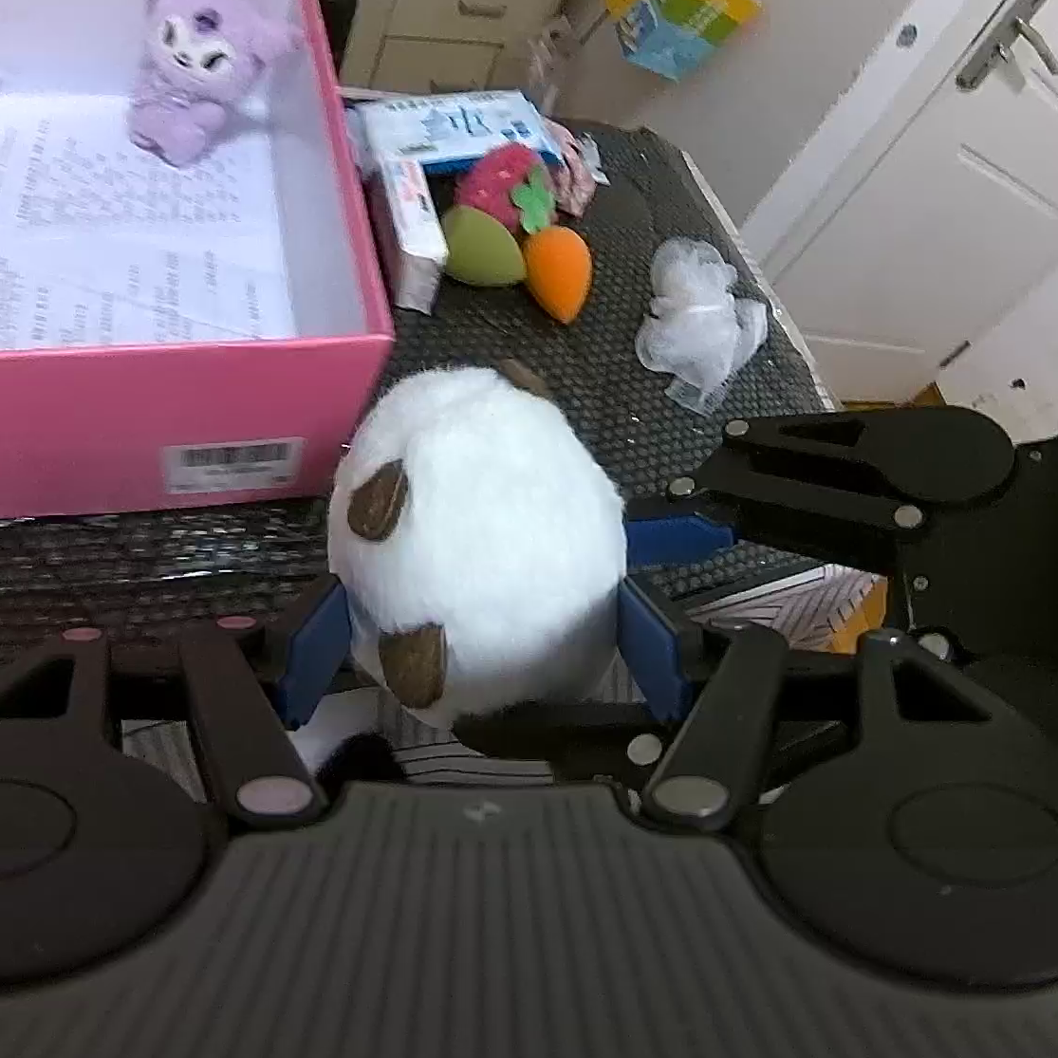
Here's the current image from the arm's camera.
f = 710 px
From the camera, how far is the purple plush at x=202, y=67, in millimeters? 321 millimeters.
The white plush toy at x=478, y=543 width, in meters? 0.066 meters.
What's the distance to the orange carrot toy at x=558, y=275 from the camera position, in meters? 0.387 meters.
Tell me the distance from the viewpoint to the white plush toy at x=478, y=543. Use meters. 0.138 meters.
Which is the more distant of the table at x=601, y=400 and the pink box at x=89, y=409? The table.
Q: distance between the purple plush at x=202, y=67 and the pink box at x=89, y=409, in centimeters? 22.6 centimeters.
